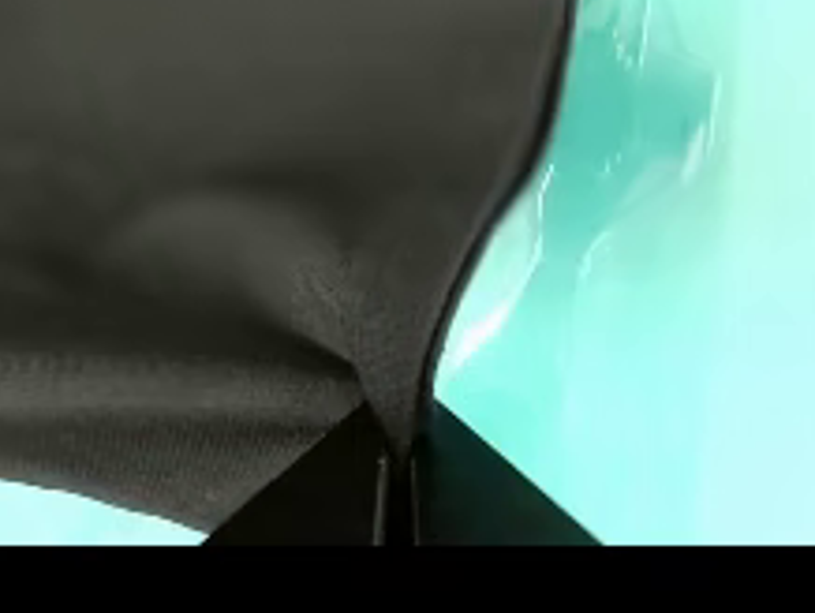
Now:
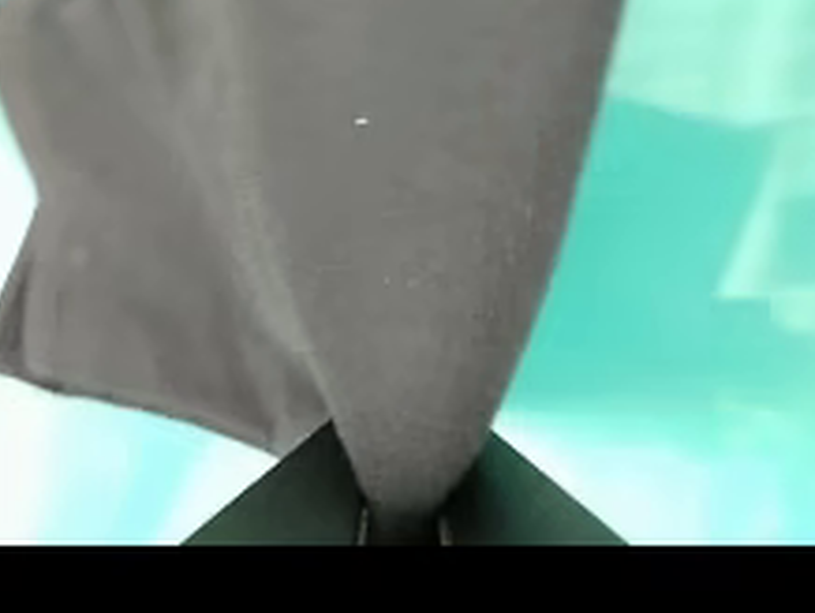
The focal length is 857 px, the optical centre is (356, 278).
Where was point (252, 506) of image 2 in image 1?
on the gripper
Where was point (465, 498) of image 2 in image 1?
on the gripper
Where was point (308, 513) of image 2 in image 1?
on the gripper
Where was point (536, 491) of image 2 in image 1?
on the gripper
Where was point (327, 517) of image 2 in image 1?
on the gripper
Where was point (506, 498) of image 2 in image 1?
on the gripper
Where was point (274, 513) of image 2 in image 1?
on the gripper
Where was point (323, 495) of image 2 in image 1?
on the gripper
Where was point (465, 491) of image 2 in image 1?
on the gripper
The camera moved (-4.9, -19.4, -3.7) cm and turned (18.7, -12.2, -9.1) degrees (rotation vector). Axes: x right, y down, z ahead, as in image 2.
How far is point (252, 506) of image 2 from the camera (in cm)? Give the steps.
Match in image 1: it moves with the camera, so can't triangulate
Depth by eye ≈ 11.5 cm
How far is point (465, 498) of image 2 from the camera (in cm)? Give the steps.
Match in image 1: it moves with the camera, so can't triangulate
Depth by eye ≈ 12.0 cm
